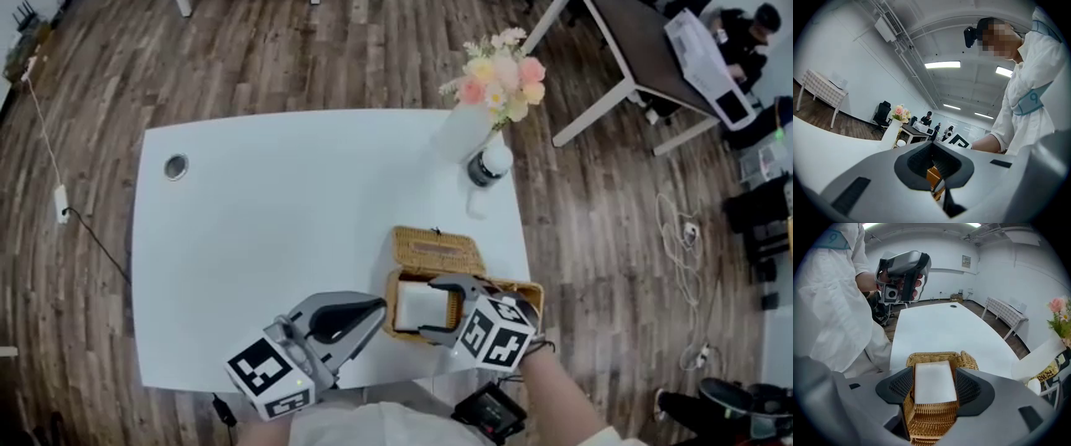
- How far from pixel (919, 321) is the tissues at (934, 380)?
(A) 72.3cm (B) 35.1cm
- B
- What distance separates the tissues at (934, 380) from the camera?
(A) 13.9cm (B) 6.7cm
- A
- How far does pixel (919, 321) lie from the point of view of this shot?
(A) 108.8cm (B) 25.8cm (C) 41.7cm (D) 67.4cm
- C
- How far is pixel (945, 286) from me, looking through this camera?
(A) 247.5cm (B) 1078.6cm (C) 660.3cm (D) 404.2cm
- A
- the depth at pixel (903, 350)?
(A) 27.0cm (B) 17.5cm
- A
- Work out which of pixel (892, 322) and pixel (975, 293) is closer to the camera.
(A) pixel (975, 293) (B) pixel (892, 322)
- B
